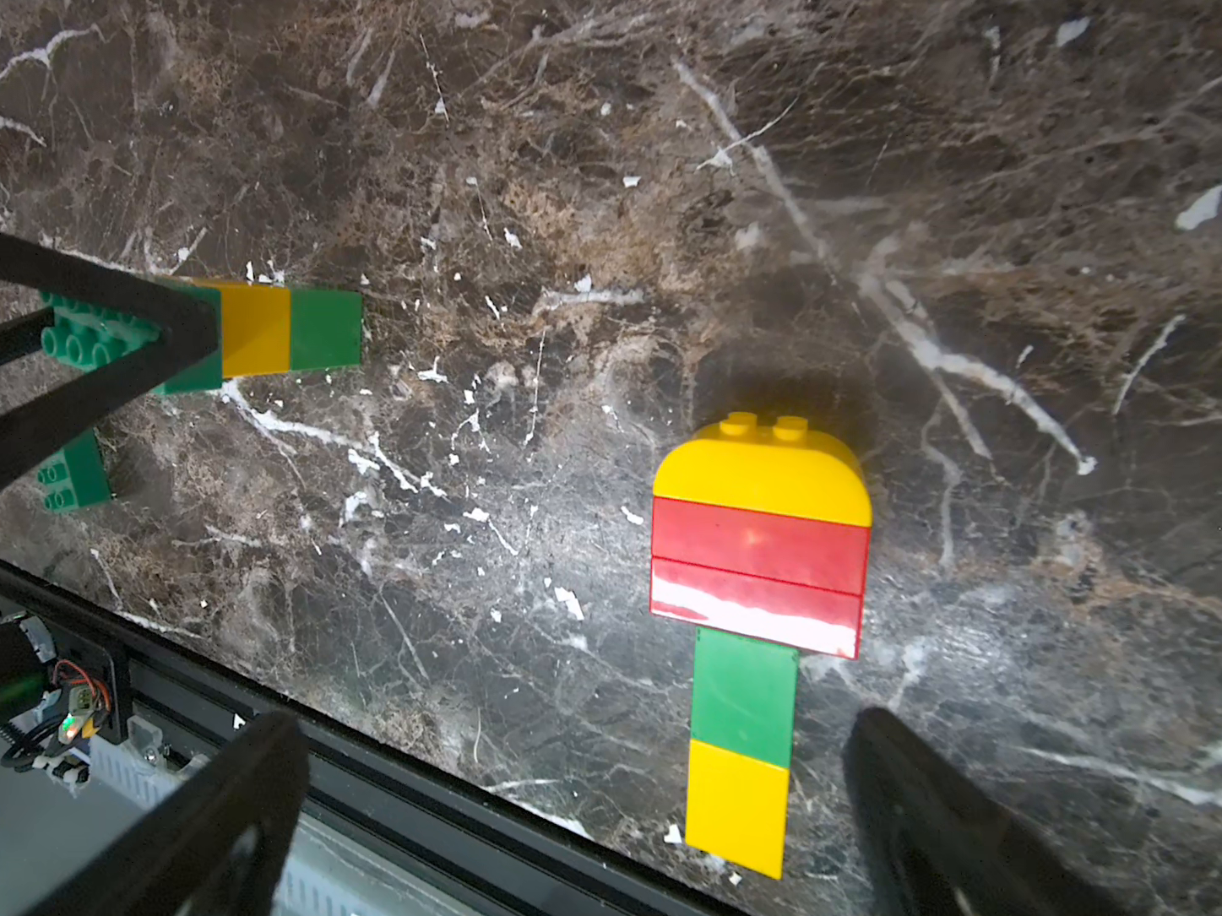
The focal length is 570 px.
Prompt: Looking at the picture, what's the actual width of the yellow brick at (739, 788)?
A: 5.4 centimetres B: 3.2 centimetres
Response: B: 3.2 centimetres

Prompt: Teleop here, how wide is the green brick at (744, 675) so I can set the jaws?
A: 6.5 centimetres B: 3.1 centimetres
Response: B: 3.1 centimetres

Prompt: Measure how far the green brick at (744, 675) and the yellow brick at (739, 788) are from each other.
A: 2.0 centimetres B: 3.7 centimetres
Response: B: 3.7 centimetres

Prompt: Work out how far the yellow brick at (739, 788) is from the camera's viewpoint.
A: 18.7 centimetres B: 27.2 centimetres
Response: A: 18.7 centimetres

